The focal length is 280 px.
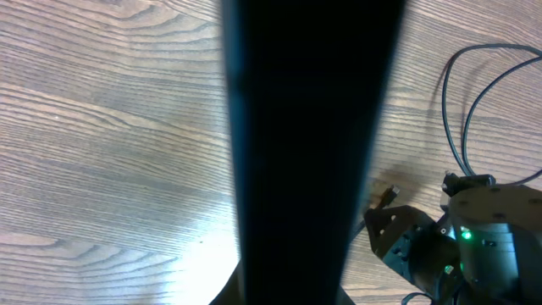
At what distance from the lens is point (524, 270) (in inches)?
6.63

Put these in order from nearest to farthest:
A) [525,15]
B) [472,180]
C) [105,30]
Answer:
[472,180] → [105,30] → [525,15]

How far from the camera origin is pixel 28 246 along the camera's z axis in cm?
31.2

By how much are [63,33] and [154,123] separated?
5.04 inches

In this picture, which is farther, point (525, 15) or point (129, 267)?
point (525, 15)

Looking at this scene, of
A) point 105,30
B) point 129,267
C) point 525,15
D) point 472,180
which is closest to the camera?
point 472,180

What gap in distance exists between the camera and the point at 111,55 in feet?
0.979

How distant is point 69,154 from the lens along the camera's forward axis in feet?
1.001

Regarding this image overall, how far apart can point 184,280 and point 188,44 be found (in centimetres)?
29.0

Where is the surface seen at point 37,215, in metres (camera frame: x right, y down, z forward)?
(-0.266, 0.071, 0.309)

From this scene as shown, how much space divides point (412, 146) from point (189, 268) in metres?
0.340

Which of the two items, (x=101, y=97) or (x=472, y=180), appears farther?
(x=101, y=97)

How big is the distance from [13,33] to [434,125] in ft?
1.667

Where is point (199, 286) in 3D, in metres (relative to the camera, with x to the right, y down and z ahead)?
(-0.094, 0.174, 0.355)

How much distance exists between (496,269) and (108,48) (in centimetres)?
39.5

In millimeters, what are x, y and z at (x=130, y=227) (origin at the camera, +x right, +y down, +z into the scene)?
(-169, 90, 329)

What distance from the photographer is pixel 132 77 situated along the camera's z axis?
30.5 cm

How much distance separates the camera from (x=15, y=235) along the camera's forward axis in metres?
0.308

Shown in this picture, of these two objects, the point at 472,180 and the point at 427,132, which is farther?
the point at 427,132

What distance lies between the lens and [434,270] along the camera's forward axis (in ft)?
0.817

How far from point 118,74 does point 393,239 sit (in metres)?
0.342

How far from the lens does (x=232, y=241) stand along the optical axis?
0.354 metres

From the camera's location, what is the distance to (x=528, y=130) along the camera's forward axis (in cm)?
40.9
